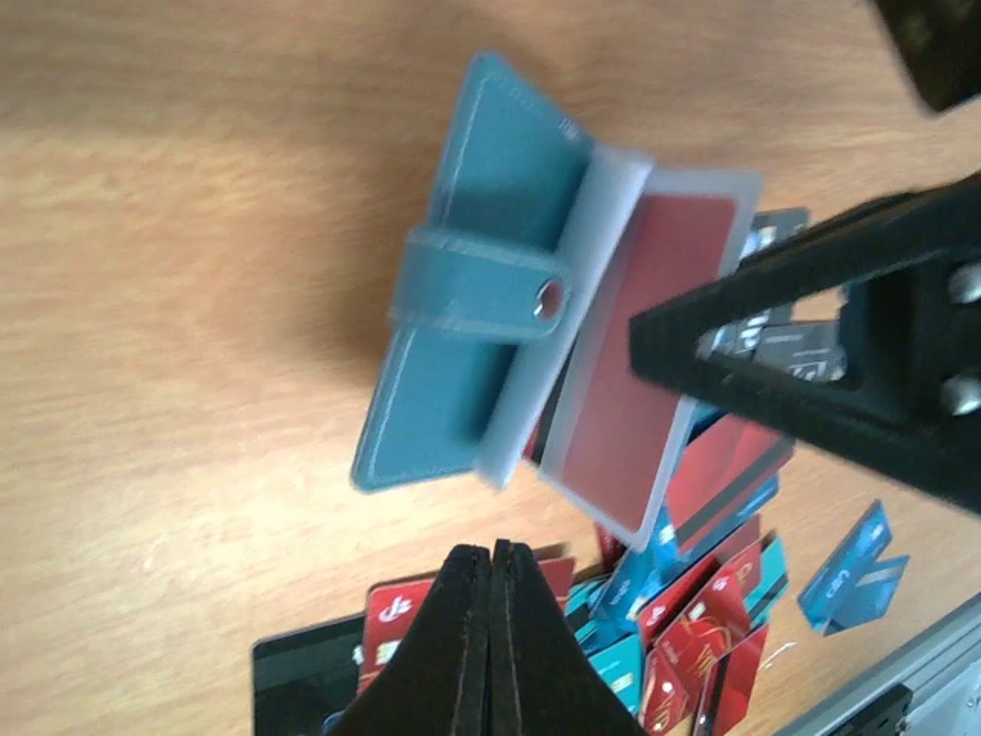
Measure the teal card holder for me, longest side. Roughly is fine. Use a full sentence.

The estimated length of the teal card holder is 10 centimetres.

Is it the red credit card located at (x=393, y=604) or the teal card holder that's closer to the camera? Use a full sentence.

Of the red credit card located at (x=393, y=604) and the teal card holder, the one in front from the camera's view is the teal card holder.

